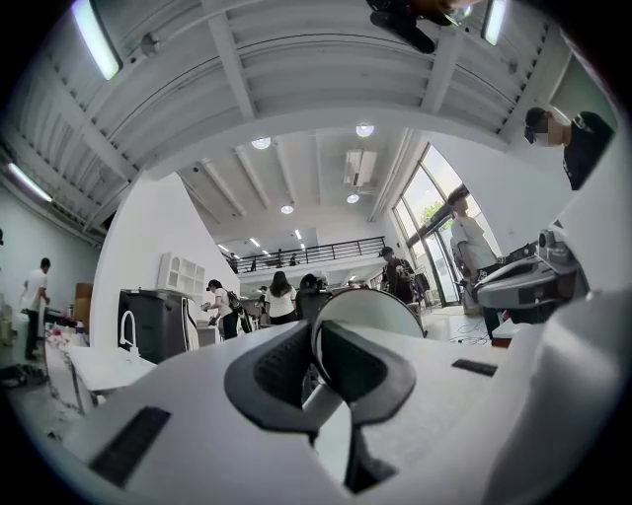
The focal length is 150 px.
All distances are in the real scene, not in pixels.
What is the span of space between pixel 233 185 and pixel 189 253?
425.3cm

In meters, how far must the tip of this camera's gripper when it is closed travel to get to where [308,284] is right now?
1.26

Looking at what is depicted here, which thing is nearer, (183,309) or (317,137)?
(183,309)

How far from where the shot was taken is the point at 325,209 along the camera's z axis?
7554mm

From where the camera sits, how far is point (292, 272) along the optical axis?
6454mm

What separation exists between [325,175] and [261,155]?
2.74 metres

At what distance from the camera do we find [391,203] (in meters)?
5.99

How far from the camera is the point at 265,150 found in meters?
4.73

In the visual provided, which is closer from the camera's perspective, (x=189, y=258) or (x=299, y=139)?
(x=189, y=258)

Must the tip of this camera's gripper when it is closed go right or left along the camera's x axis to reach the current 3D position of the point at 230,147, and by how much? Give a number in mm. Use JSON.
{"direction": "left", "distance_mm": 848}

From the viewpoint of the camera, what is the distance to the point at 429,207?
4101mm

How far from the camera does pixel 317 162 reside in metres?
5.35

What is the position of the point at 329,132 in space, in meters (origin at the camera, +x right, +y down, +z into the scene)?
(0.547, -3.986, 4.273)

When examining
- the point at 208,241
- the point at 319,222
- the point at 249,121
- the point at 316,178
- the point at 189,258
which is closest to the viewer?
the point at 249,121

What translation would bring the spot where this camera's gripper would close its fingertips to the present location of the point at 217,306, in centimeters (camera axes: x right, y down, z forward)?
(-162.2, 91.6, 205.2)

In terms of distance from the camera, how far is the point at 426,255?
456.2 centimetres

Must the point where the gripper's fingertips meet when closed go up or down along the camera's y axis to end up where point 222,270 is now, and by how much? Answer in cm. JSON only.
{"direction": "down", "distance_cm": 56.6}

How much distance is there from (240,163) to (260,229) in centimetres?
329.8

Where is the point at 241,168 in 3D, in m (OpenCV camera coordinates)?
(-2.788, -3.157, 5.011)

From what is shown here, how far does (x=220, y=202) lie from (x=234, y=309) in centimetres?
572.8

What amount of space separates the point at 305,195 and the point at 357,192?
251.7 cm

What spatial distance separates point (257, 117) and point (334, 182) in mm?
5797

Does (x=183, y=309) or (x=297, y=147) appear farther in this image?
(x=297, y=147)

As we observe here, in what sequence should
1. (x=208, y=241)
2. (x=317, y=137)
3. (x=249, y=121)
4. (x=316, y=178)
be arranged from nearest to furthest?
(x=249, y=121)
(x=208, y=241)
(x=317, y=137)
(x=316, y=178)

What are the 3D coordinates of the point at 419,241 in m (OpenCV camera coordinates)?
(4.033, -0.306, 4.943)

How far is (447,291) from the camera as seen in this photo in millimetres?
3624

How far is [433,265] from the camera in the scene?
423.2 cm
